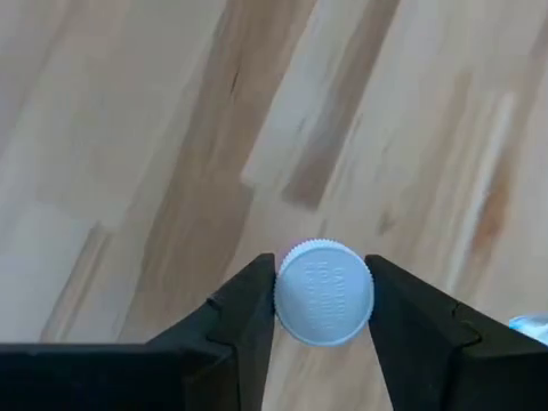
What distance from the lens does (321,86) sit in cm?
20.4

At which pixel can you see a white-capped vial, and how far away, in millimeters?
(321, 291), 93 millimeters

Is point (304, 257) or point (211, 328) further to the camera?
point (304, 257)

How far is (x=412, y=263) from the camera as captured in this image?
0.20m

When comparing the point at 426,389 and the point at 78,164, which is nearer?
the point at 426,389

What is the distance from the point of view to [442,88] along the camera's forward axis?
211 mm

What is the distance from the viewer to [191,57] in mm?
198

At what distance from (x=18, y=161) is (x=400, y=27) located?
0.22 m

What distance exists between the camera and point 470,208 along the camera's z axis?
8.11 inches

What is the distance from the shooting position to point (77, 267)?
7.28 inches

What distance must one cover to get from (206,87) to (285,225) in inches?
3.32

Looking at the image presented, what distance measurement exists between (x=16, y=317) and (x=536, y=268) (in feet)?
0.91

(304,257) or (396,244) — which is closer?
(304,257)

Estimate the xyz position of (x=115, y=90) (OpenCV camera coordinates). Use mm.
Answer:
(-81, -59, 193)

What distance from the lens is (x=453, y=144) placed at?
0.684 ft

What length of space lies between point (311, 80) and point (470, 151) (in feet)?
0.33

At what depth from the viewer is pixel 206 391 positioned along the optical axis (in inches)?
1.69

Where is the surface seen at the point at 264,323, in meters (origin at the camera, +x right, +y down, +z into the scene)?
(-0.002, 0.026, 0.080)
